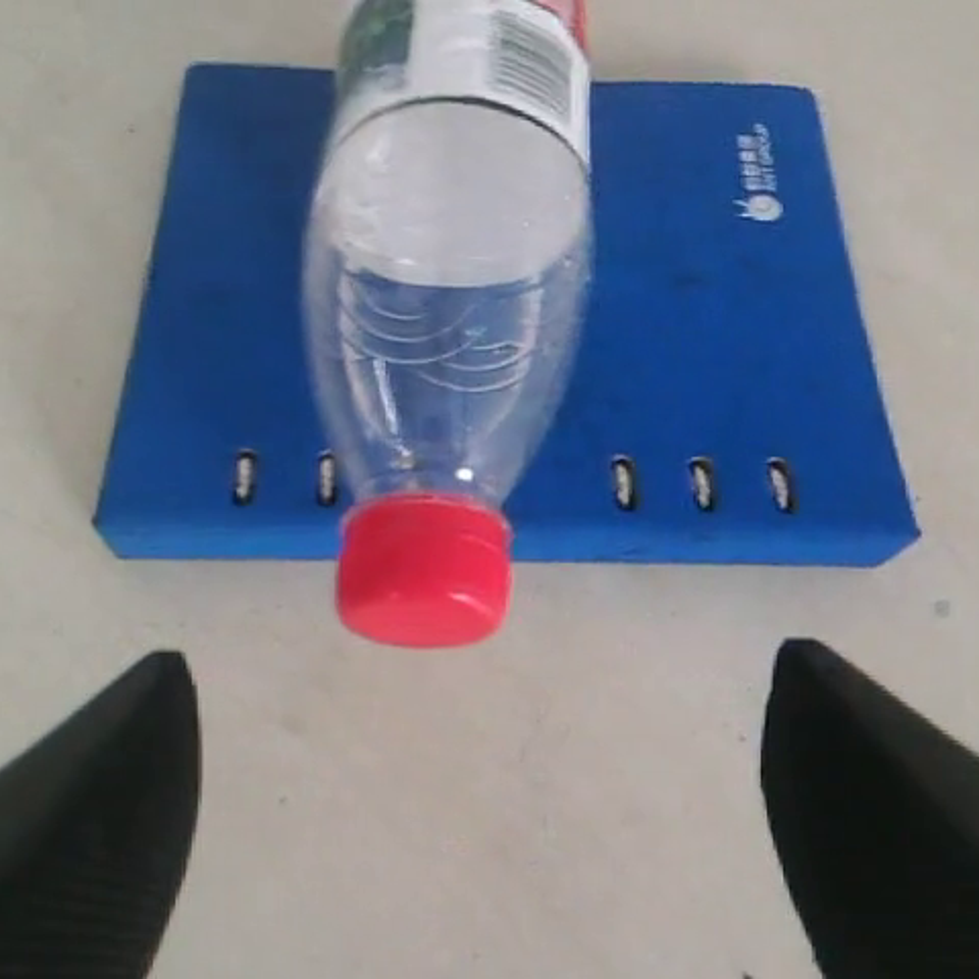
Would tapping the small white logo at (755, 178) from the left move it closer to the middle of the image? No.
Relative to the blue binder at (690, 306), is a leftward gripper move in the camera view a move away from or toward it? Away from.
